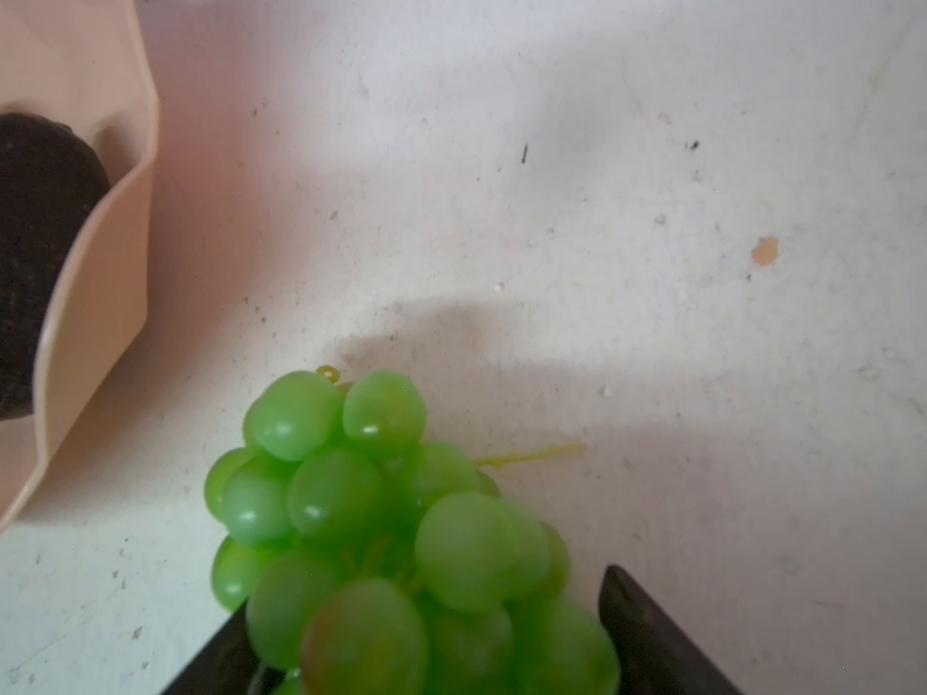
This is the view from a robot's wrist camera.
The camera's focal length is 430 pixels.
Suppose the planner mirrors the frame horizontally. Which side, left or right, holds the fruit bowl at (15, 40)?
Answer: Right
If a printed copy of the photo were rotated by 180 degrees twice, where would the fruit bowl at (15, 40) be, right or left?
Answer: Left
